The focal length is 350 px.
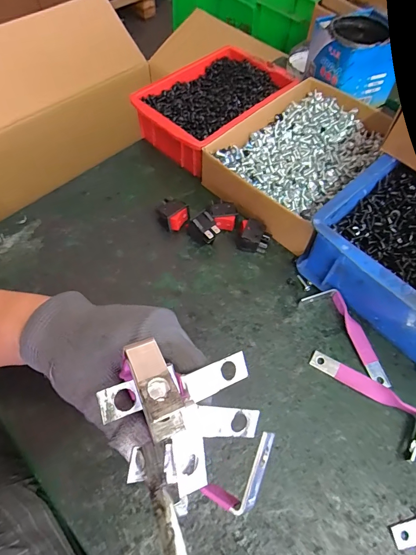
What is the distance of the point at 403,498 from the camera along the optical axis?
28.4cm

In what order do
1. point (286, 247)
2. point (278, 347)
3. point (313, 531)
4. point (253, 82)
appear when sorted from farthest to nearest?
point (253, 82) > point (286, 247) > point (278, 347) > point (313, 531)

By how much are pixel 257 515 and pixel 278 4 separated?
0.885 meters

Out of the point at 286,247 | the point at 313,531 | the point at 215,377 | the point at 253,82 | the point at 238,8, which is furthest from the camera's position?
the point at 238,8

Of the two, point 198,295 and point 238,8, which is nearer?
point 198,295

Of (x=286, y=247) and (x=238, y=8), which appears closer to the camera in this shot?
(x=286, y=247)

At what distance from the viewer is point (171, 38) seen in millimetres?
793

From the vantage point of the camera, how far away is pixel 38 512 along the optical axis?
307 mm

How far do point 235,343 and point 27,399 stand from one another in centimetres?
19.5

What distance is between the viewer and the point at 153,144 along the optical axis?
0.476m

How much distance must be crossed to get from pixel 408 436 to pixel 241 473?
149 mm

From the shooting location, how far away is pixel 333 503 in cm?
28.0

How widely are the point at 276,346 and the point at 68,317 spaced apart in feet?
0.664

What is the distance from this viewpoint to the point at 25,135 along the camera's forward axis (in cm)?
69.4

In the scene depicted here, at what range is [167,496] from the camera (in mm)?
145

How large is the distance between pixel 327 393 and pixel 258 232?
0.576 ft

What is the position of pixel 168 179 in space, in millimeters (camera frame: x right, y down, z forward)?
(-52, -126, 452)

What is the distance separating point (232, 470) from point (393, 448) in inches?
5.49

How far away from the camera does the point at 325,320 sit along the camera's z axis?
358 millimetres

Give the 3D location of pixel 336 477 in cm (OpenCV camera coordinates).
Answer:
(10.5, 16.3, 28.9)

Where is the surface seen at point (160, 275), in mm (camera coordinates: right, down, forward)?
(-52, -2, 378)

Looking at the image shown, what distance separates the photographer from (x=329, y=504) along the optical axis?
0.918 feet

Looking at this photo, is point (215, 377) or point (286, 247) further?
point (286, 247)
